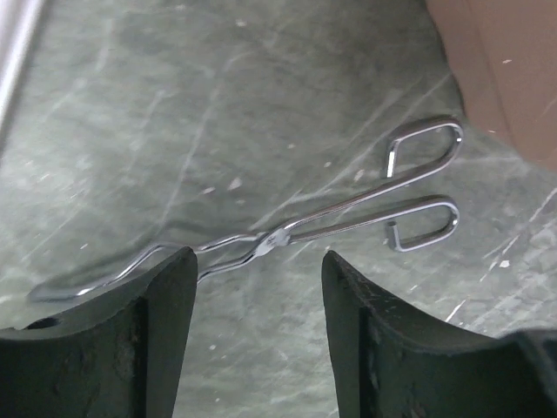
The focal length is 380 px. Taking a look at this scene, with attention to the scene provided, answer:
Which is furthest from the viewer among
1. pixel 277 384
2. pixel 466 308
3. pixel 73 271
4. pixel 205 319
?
pixel 466 308

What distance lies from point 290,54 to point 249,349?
0.169 metres

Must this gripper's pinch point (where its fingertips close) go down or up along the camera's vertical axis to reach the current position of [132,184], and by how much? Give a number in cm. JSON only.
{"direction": "up", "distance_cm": 3.0}

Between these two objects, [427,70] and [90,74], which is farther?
[427,70]

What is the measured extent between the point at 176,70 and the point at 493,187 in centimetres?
19.9

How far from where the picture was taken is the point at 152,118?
0.533ft

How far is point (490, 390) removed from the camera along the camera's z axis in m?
0.040

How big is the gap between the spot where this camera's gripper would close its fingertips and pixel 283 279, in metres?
0.072

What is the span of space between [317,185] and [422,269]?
0.330 ft

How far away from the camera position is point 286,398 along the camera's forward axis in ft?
0.842

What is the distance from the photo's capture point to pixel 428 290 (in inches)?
10.01

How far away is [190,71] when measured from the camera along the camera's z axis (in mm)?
159

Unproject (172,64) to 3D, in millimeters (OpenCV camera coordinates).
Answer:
(-44, -60, 156)

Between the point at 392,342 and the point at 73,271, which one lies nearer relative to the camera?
the point at 392,342

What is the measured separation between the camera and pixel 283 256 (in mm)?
210

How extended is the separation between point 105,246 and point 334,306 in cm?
11.9

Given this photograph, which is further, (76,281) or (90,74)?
(76,281)

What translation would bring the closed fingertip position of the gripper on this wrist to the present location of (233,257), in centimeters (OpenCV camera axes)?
(-1.6, 0.7, 5.2)

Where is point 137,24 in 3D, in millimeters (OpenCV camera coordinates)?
(-56, -73, 147)

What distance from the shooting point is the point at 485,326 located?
28.8 cm

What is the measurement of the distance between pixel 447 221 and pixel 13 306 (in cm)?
24.3

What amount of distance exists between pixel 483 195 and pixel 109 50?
220 mm

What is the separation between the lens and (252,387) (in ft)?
0.800

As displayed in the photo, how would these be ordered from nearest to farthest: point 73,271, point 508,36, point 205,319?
point 508,36
point 73,271
point 205,319

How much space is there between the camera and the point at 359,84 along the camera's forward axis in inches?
7.22

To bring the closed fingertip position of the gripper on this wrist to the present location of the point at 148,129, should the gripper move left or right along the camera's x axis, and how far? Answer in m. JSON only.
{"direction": "left", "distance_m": 0.049}

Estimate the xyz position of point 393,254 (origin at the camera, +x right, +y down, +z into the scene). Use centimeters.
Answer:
(7.1, 2.8, 23.3)
